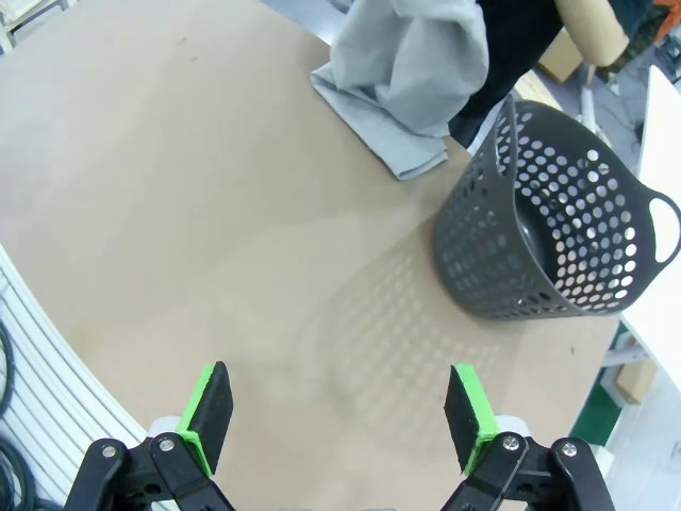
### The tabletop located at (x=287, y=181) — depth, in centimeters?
Close to 49.3 centimeters.

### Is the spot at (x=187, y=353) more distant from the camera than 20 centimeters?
Yes.

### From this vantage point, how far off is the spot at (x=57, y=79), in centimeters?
Roughly 46.4 centimeters from the viewpoint.

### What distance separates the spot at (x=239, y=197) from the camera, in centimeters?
About 47.3 centimeters.

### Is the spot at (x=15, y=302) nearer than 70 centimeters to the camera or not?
Yes.

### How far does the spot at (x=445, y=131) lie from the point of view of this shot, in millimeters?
Maybe 554 millimeters.

